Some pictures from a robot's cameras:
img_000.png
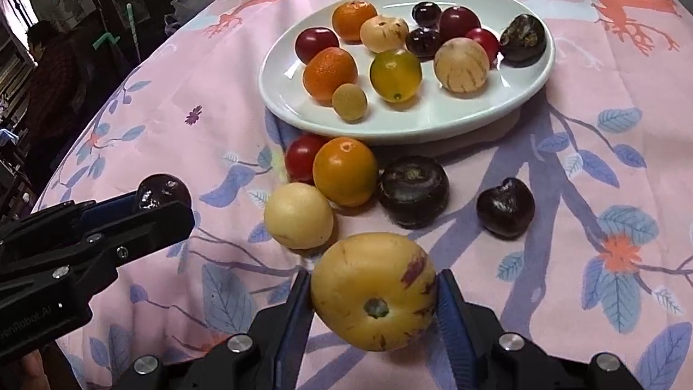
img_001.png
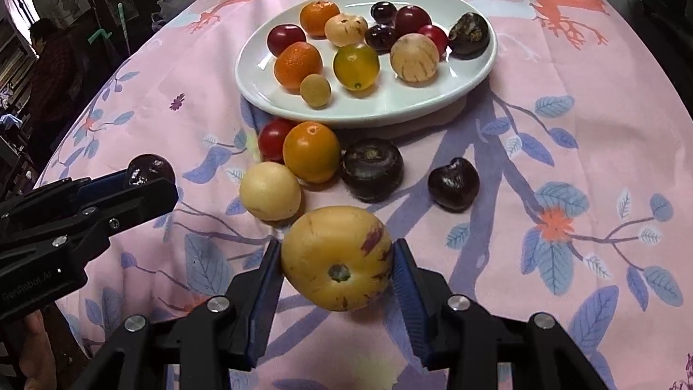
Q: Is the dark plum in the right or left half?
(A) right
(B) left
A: (A)
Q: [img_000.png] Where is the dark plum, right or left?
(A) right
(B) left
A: (A)
